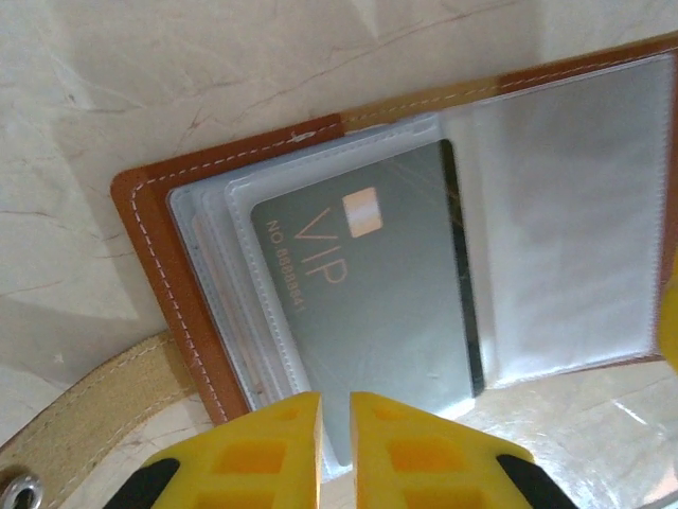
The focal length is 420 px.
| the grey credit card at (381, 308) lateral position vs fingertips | Right by 1.2 centimeters |
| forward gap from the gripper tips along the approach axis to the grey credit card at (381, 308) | 2.6 centimeters |
